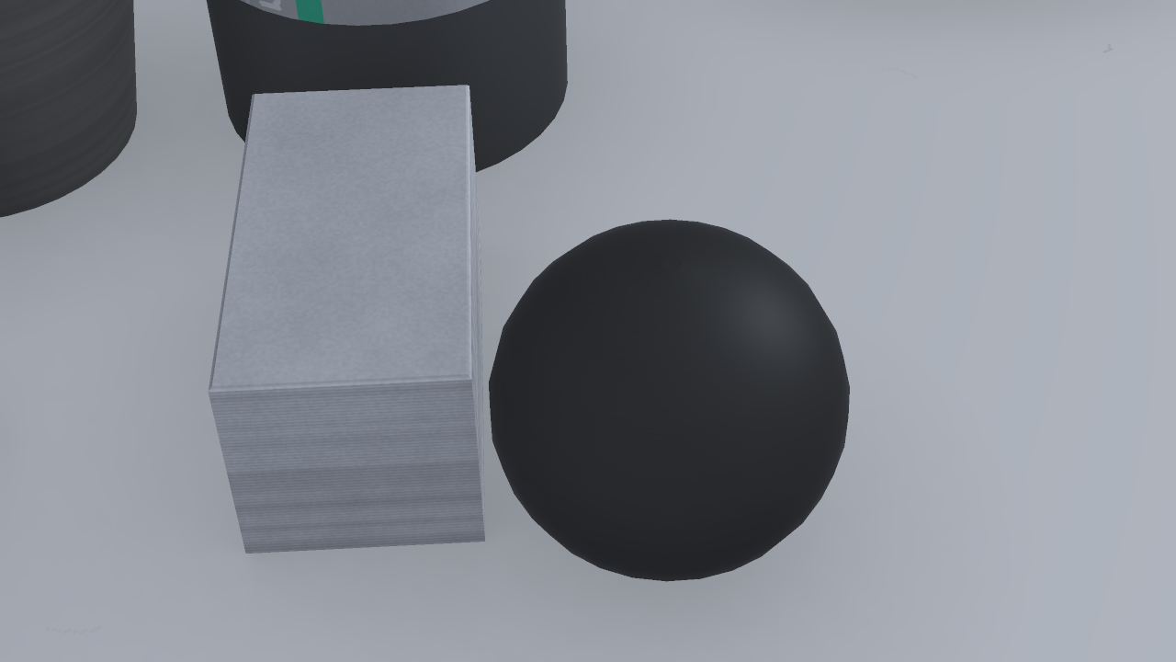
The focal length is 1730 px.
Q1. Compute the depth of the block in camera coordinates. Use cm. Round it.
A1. 27 centimetres.

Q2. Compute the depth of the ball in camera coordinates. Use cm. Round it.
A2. 24 centimetres.

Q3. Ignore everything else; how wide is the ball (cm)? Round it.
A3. 5 centimetres.

